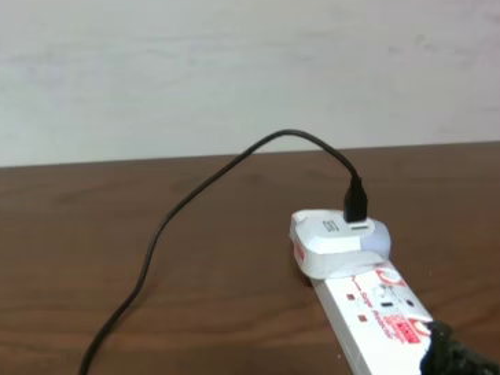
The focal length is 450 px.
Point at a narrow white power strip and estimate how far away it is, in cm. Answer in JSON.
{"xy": [378, 316], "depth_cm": 30.5}
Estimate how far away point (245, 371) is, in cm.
30.0
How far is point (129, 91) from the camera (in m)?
0.574
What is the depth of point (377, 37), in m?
0.554
